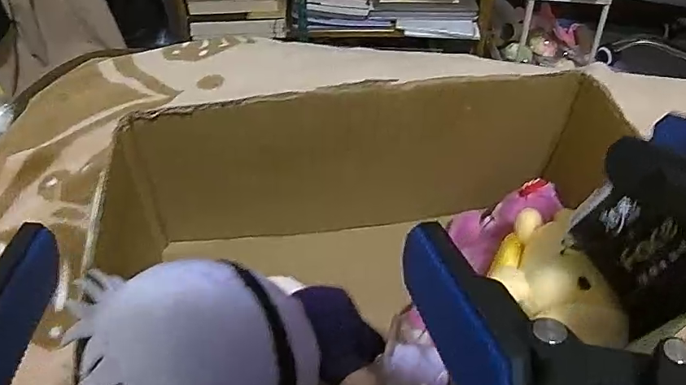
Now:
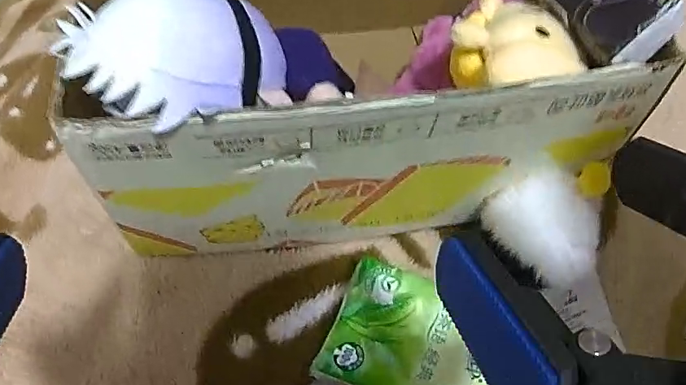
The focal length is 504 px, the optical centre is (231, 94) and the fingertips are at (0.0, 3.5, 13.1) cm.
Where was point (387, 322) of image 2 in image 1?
out of view
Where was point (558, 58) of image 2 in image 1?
[599, 313]
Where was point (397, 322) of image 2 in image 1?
out of view
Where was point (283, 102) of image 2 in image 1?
out of view
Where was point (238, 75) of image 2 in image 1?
out of view
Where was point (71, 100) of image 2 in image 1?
out of view
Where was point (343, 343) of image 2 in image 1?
out of view
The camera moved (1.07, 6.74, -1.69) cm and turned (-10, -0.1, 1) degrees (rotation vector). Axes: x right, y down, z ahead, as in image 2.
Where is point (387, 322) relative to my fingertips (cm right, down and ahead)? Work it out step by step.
In image 1: out of view, so can't triangulate
Depth ≈ 17.6 cm
Right of the camera ≈ 6.1 cm
Down from the camera ≈ 9.0 cm
Offset = (right, down, depth) − fingertips = (6.1, 9.0, 17.6) − (0.0, 3.5, 13.1) = (6.1, 5.5, 4.5) cm
Between the fingers? no
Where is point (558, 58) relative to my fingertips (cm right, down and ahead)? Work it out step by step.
In image 1: (599, 313)
Lens distortion: too large to triangulate
Depth ≈ 16.4 cm
Right of the camera ≈ 12.6 cm
Down from the camera ≈ -1.4 cm
Offset = (right, down, depth) − fingertips = (12.6, -1.4, 16.4) − (0.0, 3.5, 13.1) = (12.6, -4.9, 3.3) cm
Between the fingers? no
